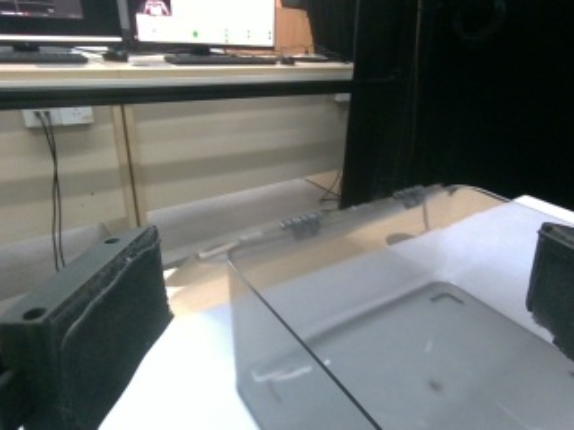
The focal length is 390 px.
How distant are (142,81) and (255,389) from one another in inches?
35.61

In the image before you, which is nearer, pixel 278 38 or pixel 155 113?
pixel 155 113

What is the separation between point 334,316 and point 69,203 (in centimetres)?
118.8

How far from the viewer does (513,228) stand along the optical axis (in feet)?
0.99

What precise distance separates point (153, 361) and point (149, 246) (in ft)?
0.70

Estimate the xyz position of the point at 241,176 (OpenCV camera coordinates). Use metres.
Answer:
(-0.185, -0.158, 1.613)

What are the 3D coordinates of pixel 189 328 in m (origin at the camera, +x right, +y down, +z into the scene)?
(-0.073, 0.085, 0.296)

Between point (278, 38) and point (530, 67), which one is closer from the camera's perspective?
point (530, 67)

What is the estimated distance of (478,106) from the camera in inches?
52.86

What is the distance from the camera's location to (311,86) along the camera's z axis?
1175mm

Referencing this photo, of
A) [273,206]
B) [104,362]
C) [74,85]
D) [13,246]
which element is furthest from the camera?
[273,206]

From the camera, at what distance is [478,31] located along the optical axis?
126.0 centimetres

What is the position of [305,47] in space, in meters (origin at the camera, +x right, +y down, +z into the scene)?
(0.096, -0.834, 1.930)

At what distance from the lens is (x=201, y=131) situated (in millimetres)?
1438

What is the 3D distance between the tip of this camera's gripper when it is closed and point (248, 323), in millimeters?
107

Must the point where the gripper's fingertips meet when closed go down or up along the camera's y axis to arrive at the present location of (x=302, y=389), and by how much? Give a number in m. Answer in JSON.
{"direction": "down", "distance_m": 0.066}

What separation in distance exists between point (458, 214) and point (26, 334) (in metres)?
0.33

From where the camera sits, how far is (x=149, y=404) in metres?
0.24

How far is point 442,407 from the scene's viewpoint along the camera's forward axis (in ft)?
0.79

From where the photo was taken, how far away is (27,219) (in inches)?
47.30

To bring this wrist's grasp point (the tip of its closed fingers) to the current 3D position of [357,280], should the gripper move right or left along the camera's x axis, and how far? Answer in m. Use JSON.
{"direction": "right", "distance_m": 0.042}

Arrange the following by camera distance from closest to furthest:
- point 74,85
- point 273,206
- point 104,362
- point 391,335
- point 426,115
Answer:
point 104,362
point 391,335
point 74,85
point 426,115
point 273,206

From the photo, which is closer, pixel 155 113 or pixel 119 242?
pixel 119 242

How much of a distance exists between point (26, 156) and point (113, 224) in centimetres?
36.0

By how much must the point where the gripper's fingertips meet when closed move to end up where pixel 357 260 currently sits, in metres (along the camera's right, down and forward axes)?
(0.039, 0.028, 0.186)

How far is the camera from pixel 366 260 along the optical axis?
30.6 cm

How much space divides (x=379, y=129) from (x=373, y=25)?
359mm
